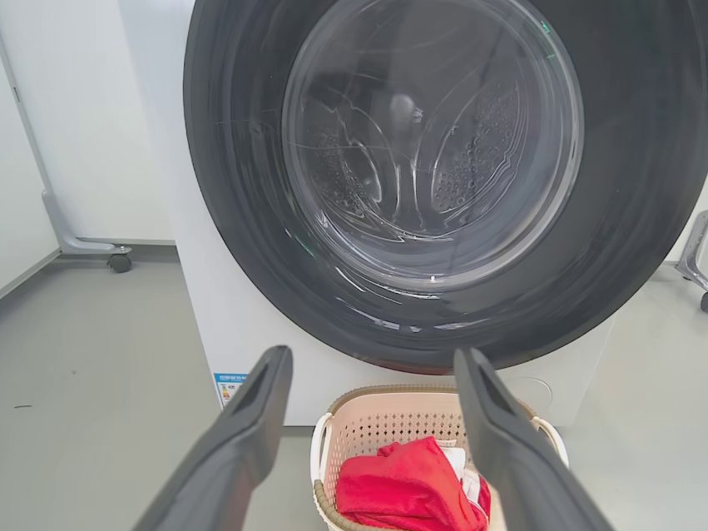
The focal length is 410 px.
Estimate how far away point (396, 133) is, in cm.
47.8
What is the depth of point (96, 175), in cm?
108.6
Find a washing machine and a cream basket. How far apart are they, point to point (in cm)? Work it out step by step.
Washing machine: at (433, 155), depth: about 48.7 cm
Cream basket: at (385, 414), depth: about 58.6 cm
Offset across the image: about 34.2 cm
Depth offset = 58.6 - 48.7 = 9.9 cm
Total distance = sqrt(offset across the image^2 + depth offset^2) = sqrt(34.2^2 + 9.9^2) = 35.6 cm
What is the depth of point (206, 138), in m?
0.414
